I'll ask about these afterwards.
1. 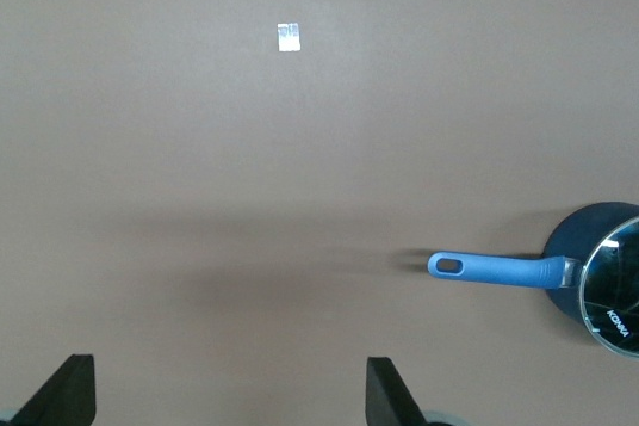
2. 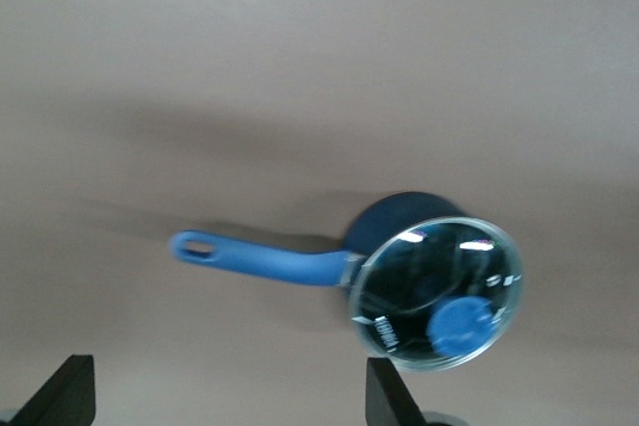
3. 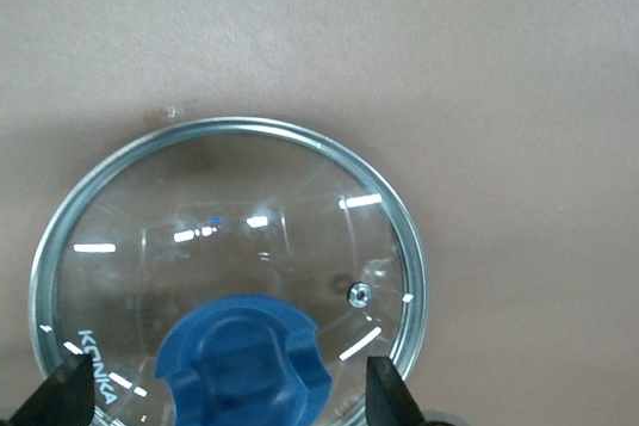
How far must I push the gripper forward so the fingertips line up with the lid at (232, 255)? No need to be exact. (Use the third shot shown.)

Roughly 40mm.

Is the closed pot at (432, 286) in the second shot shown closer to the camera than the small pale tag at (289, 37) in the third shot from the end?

Yes.

